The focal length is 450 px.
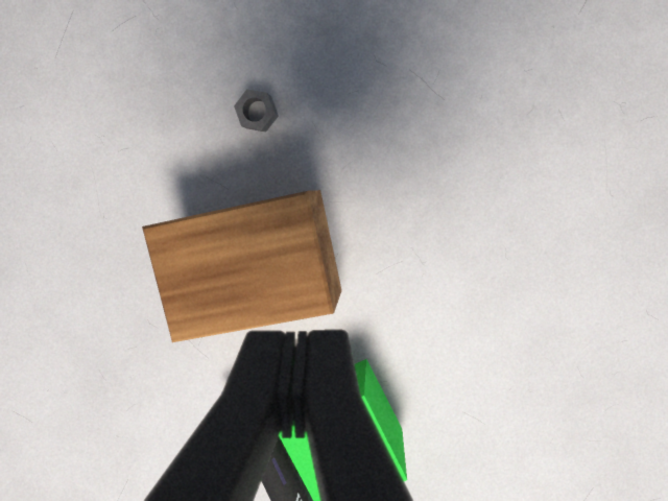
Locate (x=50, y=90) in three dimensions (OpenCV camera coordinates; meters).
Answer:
(-0.135, -0.076, 0.216)

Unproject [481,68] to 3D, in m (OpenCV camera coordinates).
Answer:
(0.064, -0.079, 0.196)

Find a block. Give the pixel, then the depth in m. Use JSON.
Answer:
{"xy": [244, 266], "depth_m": 0.175}

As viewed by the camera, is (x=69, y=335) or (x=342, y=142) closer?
(x=342, y=142)

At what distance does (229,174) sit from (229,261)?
0.055 meters

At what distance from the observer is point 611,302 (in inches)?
8.04

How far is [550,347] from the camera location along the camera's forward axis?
0.688 ft

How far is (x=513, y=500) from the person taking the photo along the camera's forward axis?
0.222 metres

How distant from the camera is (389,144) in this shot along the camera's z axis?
20.4cm

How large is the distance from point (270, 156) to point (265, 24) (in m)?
0.057

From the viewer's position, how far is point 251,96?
19.9 centimetres

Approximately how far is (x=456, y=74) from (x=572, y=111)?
0.052 m

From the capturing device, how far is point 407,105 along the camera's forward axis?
201 millimetres

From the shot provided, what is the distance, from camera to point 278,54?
0.203 meters

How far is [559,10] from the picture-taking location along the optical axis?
0.623 feet

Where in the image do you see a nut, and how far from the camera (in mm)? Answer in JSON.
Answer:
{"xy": [244, 108], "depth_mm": 202}

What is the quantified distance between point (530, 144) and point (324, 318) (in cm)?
12.2

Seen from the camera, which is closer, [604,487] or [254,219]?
[254,219]

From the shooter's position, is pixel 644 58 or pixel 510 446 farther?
pixel 510 446
